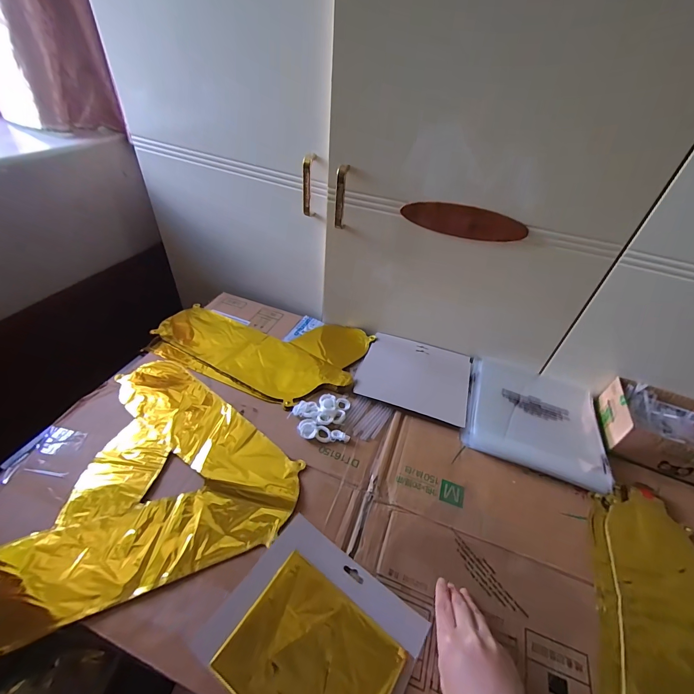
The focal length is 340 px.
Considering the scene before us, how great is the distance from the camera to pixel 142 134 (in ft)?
2.654

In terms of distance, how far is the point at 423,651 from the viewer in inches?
14.45

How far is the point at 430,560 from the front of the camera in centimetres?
42.8

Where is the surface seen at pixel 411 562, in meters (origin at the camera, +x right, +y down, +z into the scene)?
(0.080, 0.269, 0.426)

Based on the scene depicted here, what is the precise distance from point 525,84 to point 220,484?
0.826 m

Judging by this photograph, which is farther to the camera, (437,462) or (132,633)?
(437,462)

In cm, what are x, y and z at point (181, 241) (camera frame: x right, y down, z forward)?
(-46.4, -29.7, 96.1)

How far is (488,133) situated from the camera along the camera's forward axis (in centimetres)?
66.1

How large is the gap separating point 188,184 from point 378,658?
1.031m

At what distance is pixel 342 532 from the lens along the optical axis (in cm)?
44.4

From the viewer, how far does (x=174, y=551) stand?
1.333 feet

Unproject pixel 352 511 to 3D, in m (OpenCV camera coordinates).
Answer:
(0.008, 0.224, 0.465)

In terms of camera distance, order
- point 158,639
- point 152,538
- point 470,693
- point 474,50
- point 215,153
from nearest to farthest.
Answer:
point 470,693 → point 158,639 → point 152,538 → point 474,50 → point 215,153

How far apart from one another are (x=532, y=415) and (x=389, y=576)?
1.206 feet

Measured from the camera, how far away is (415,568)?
1.383 feet

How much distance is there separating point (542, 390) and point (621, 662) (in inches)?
15.29

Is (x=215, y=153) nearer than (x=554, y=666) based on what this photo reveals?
No

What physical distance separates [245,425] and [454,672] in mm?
387

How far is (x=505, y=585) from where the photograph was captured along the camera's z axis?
1.372ft

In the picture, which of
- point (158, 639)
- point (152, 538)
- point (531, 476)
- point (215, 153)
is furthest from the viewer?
point (215, 153)

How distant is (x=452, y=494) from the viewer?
0.491 m

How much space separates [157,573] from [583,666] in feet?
1.578

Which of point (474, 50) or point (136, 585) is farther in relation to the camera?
point (474, 50)
